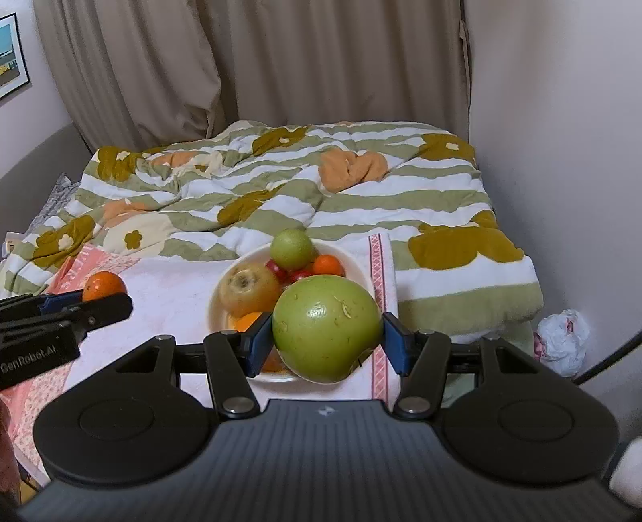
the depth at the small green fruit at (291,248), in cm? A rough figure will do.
36 centimeters or so.

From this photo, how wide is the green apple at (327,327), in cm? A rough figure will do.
4 centimeters

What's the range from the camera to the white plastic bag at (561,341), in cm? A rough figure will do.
Somewhere near 49 centimeters.

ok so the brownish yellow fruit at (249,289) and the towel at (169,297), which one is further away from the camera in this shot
The towel lies farther out.

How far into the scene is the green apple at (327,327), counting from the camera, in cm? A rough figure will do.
11 centimeters from the camera.

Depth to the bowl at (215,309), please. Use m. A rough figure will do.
It's about 0.34 meters away.

